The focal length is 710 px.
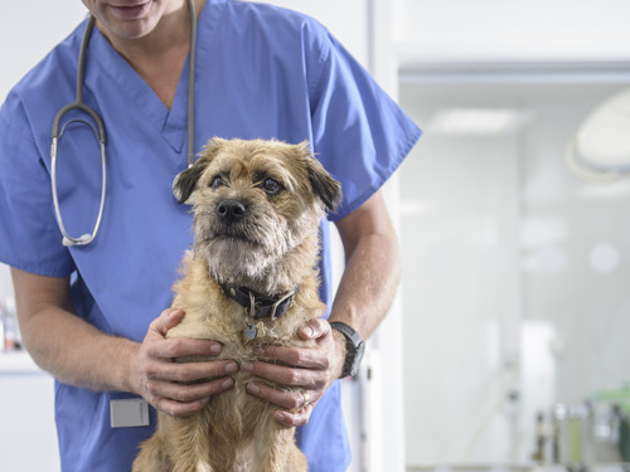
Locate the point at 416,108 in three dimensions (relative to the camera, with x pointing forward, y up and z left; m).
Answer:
(3.48, 0.62, -0.49)

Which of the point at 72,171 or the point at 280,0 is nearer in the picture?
the point at 72,171

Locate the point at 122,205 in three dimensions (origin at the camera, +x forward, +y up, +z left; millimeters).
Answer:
(1195, 52, 331)

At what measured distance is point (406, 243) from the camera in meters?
3.50

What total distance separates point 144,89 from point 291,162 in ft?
1.28

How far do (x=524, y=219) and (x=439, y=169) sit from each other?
0.49m

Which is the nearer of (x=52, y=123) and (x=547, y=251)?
(x=52, y=123)

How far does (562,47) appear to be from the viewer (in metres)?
3.36

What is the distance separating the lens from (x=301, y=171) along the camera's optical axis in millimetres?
1053

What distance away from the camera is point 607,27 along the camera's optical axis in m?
3.42

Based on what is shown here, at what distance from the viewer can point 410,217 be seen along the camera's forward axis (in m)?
3.51

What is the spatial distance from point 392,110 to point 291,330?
0.58m

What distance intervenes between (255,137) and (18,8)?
2.42m

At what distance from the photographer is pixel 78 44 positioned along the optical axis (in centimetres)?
130

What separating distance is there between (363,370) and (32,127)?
2132 mm

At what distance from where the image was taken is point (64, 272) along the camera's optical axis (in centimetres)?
131

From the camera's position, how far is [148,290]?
1.16 metres

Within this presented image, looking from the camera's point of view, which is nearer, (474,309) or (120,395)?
(120,395)

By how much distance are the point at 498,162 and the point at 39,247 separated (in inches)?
107

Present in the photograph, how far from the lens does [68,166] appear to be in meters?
1.23

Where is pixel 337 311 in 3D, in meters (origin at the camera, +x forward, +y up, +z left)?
(1.16, -0.12, -0.03)
